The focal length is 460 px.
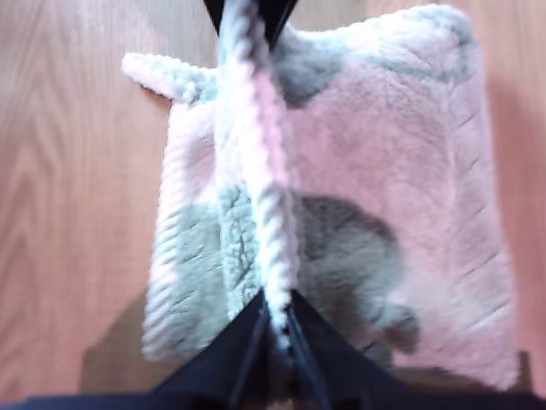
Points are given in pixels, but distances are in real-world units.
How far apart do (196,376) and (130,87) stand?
204 millimetres

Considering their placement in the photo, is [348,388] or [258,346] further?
[258,346]

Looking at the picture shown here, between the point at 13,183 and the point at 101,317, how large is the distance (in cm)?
9.7

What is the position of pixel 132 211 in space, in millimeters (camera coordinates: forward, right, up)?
(233, -71, -3)

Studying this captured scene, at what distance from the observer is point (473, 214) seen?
0.615ft

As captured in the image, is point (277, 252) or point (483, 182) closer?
point (277, 252)

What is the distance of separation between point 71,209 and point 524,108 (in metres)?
0.222

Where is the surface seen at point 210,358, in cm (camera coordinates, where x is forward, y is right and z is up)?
(9.2, -1.3, -3.1)

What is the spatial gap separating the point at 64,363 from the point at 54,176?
3.87 inches

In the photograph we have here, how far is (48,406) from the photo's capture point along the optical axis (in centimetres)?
5.6

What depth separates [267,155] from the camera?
132mm

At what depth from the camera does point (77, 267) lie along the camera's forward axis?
233 mm

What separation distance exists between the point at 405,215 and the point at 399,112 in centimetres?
4.2

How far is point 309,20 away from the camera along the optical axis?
0.236 metres

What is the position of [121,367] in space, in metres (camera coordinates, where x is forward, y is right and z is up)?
(0.215, -0.071, -0.076)

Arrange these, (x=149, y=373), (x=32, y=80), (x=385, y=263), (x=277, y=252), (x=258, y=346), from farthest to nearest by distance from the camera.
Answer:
(x=32, y=80)
(x=149, y=373)
(x=385, y=263)
(x=277, y=252)
(x=258, y=346)

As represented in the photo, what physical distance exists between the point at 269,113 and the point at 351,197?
0.067 m

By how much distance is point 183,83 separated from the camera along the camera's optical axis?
0.233 metres

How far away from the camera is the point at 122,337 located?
218mm

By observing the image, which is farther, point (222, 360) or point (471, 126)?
point (471, 126)

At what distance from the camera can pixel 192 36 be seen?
25.1 centimetres

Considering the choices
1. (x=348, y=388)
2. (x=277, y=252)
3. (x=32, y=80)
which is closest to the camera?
(x=348, y=388)

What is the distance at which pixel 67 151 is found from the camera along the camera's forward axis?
25.3cm
